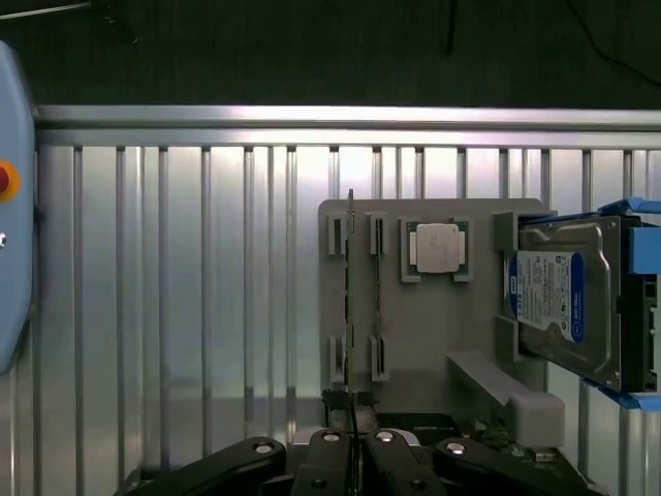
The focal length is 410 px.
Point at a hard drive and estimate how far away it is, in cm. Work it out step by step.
Pixel: (581, 309)
Edges: (580, 217), (580, 375)
Size in the image = 375 - 217 = 158 px
Real size ~ 10.2 cm
Distance from the camera = focal length * real size / size in the image = 410 * 10.2 / 158 = 26.5 cm
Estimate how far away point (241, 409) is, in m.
0.379
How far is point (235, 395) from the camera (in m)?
0.379
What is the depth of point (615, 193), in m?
0.384
